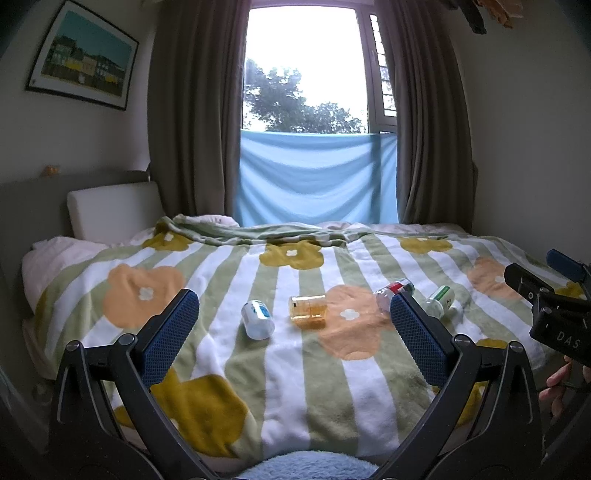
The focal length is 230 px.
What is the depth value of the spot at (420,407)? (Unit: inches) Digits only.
9.5
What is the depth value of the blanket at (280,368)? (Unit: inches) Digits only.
14.2
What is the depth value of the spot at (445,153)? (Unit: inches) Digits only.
46.3
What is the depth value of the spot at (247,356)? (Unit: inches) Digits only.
15.0
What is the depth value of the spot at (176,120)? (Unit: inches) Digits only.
44.6
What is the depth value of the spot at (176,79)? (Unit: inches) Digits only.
41.2
